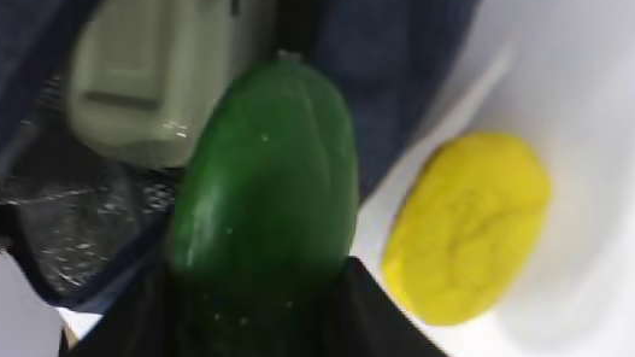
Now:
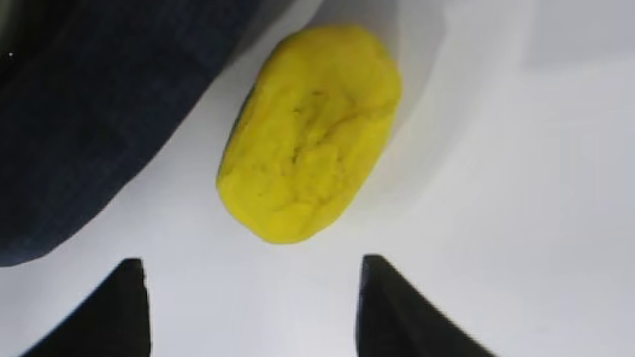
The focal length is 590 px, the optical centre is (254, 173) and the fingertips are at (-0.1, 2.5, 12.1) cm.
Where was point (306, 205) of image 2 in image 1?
[462, 291]
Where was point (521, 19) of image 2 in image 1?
out of view
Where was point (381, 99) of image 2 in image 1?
[530, 199]
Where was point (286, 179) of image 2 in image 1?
[443, 267]
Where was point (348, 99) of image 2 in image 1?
[499, 198]
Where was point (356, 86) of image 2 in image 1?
[506, 187]
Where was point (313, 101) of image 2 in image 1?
[467, 199]
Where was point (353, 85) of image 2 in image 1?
[504, 186]
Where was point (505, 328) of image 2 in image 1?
out of view
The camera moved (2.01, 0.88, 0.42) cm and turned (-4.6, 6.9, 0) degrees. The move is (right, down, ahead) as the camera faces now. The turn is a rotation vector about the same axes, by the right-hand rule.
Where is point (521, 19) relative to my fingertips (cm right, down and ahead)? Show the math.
Same point in image 1: out of view, so can't triangulate
Estimated depth ≈ 19.3 cm
Right of the camera = (x - centre x) · depth / focal length = (521 - 254) · 19.3 / 590 = 8.7 cm
Down from the camera = (y - centre y) · depth / focal length = (19 - 173) · 19.3 / 590 = -5.0 cm
From the fingertips = (right, down, depth) - fingertips = (8.7, -5.0, 19.3) - (-0.1, 2.5, 12.1) = (8.8, -7.5, 7.2) cm
Would closing now pinch that exact spot? no
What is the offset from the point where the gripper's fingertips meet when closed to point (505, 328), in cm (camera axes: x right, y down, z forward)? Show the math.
Same point in image 1: out of view, so can't triangulate
Estimated depth ≈ 20.7 cm
Right of the camera = (x - centre x) · depth / focal length = (505 - 254) · 20.7 / 590 = 8.8 cm
Down from the camera = (y - centre y) · depth / focal length = (328 - 173) · 20.7 / 590 = 5.4 cm
From the fingertips = (right, down, depth) - fingertips = (8.8, 5.4, 20.7) - (-0.1, 2.5, 12.1) = (8.9, 2.9, 8.6) cm
Would closing now pinch that exact spot? no
